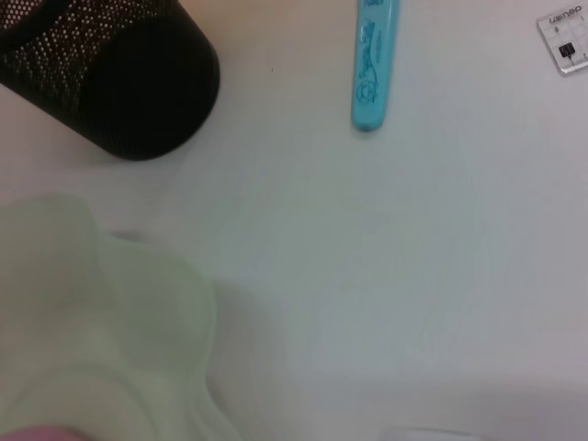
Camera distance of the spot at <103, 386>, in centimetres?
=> 26 cm
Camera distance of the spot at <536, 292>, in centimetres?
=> 21 cm
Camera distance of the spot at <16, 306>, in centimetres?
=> 26 cm
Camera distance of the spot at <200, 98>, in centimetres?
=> 27 cm
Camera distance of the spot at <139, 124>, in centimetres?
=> 26 cm
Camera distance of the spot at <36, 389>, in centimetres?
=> 27 cm
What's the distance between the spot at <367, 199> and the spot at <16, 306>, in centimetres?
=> 17 cm
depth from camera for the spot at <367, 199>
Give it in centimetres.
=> 24 cm
